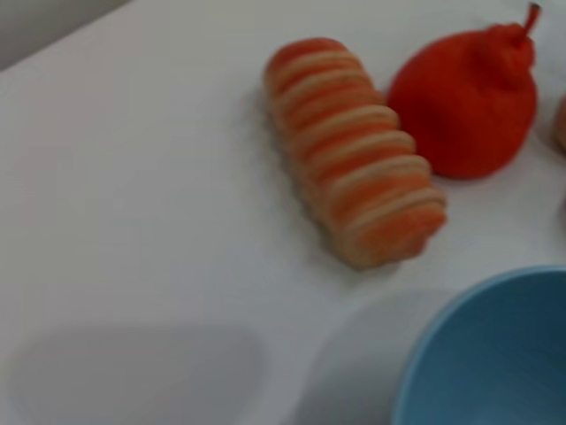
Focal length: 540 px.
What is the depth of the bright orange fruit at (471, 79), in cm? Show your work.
Actual size ≈ 7.7 cm
Endpoints: (455, 34), (503, 165)
Size in pixels = sqrt((503 - 455)^2 + (165 - 34)^2) = 140 px
Depth = focal length * actual size / size in pixels = 540 * 7.7 / 140 = 29.7 cm
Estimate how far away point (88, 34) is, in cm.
34.8
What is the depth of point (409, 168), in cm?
26.0
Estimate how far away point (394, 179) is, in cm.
25.5
